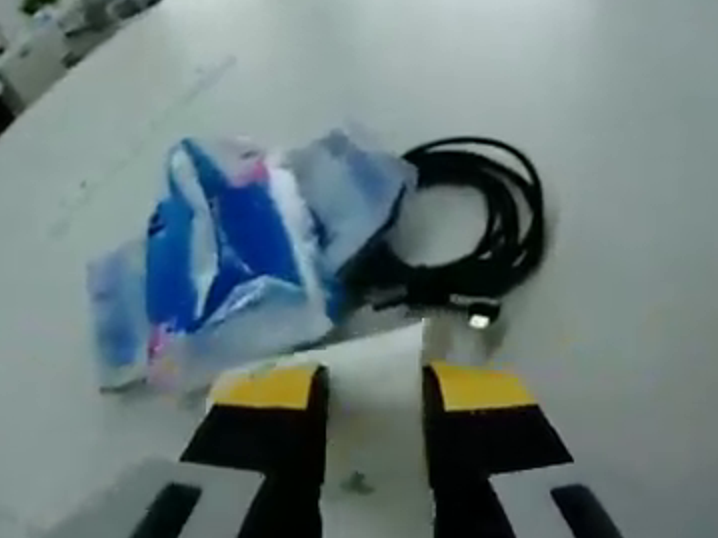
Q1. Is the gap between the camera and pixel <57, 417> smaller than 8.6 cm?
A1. no

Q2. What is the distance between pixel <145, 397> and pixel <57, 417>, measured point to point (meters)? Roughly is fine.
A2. My estimate is 0.06 m.

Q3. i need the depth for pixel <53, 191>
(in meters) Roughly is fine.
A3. Depth: 0.35 m.

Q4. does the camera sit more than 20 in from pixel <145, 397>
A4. no

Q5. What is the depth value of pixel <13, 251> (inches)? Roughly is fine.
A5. I'd estimate 11 in.

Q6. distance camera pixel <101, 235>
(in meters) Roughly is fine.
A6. Depth: 0.30 m.

